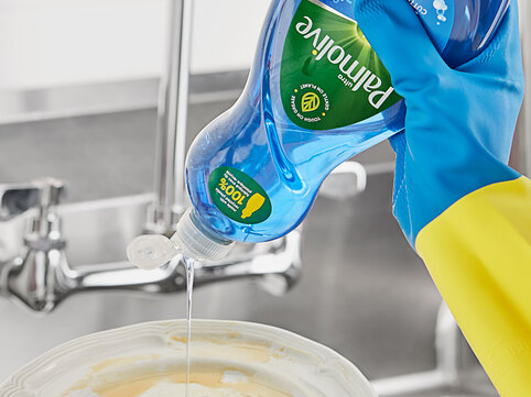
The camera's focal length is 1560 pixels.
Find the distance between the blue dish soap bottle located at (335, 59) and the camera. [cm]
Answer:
About 81.8 cm.
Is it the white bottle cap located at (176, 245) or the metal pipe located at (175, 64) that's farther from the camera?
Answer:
The metal pipe.
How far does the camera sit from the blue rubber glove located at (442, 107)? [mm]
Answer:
About 807 mm.
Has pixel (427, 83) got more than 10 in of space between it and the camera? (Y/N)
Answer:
Y.
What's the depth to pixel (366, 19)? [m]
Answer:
About 0.806 m.
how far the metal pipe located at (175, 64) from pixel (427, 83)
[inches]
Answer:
About 14.7 in.
